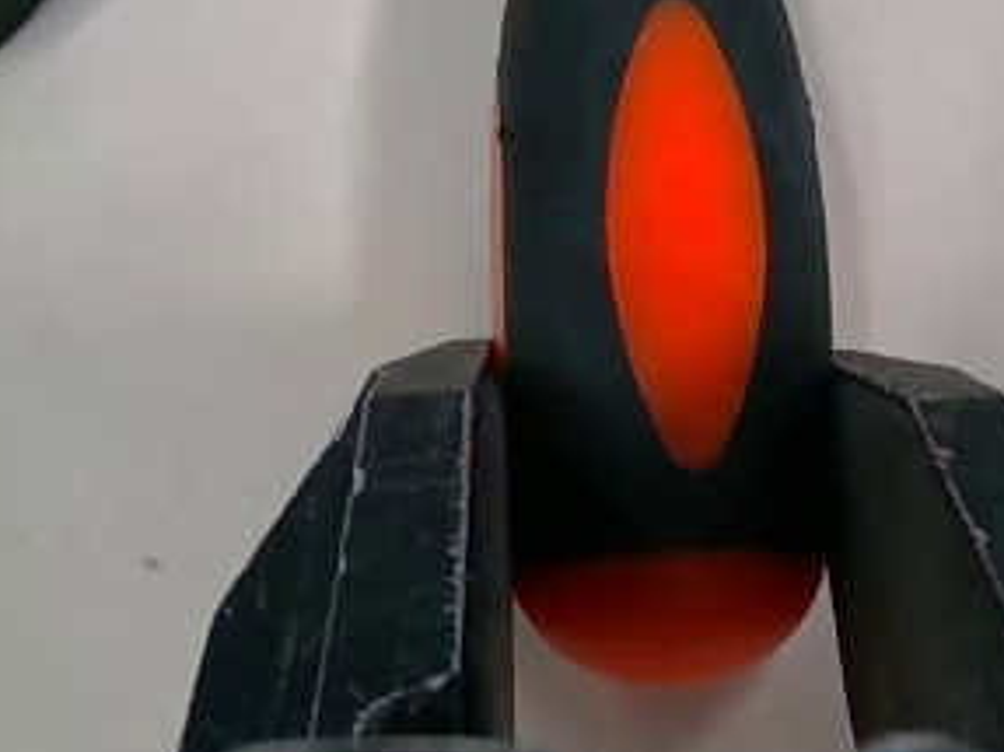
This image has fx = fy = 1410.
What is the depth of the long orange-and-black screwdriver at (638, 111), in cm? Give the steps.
Physical span: about 2.3 cm
Endpoints: (502, 111), (809, 111)
Span in the image = 809 - 502 = 307 px
Depth = focal length * physical span / span in the image = 1410 * 2.3 / 307 = 10.6 cm
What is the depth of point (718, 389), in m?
0.10
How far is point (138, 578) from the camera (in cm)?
10.6
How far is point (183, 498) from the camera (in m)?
0.11
